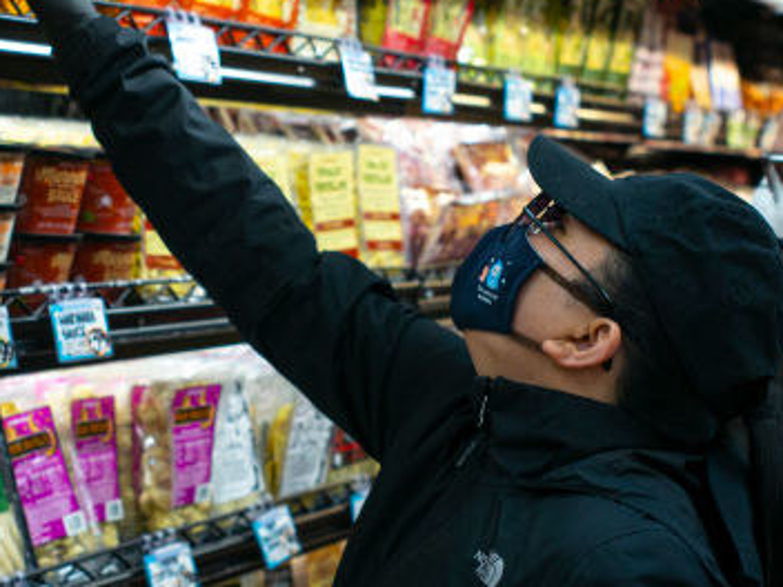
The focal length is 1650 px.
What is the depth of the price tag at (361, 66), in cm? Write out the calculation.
Edges: (351, 38), (365, 101)
True size ≈ 10.6 cm
Size in the image = sqrt((365 - 351)^2 + (101 - 38)^2) = 65 px
Distance = focal length * true size / size in the image = 1650 * 10.6 / 65 = 269.1 cm
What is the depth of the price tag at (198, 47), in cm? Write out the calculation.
Edges: (188, 11), (199, 82)
True size ≈ 10.0 cm
Size in the image = sqrt((199 - 188)^2 + (82 - 11)^2) = 72 px
Distance = focal length * true size / size in the image = 1650 * 10.0 / 72 = 229.2 cm
